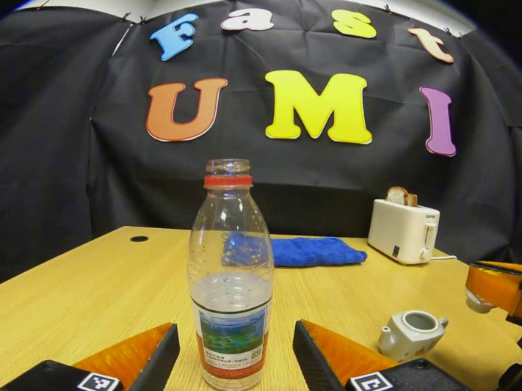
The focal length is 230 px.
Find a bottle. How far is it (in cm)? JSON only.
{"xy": [231, 246], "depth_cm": 13.0}
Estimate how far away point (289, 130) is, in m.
0.631
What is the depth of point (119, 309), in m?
0.283
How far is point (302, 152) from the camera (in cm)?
63.8
